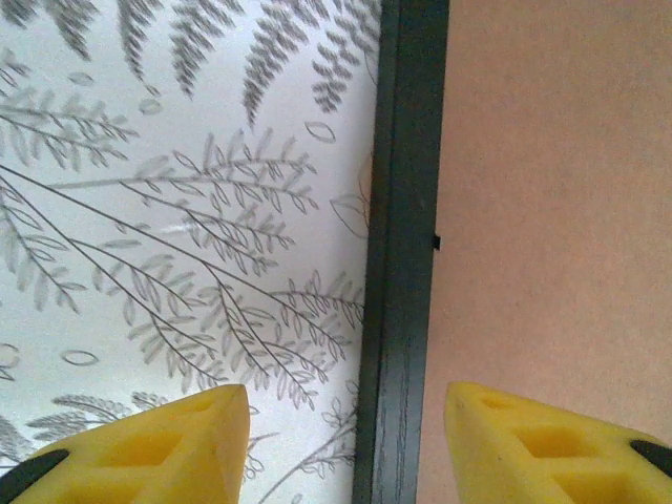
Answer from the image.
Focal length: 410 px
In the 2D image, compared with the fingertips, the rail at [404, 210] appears higher.
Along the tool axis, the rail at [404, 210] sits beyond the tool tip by 4.0 cm.
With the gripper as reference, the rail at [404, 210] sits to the right.
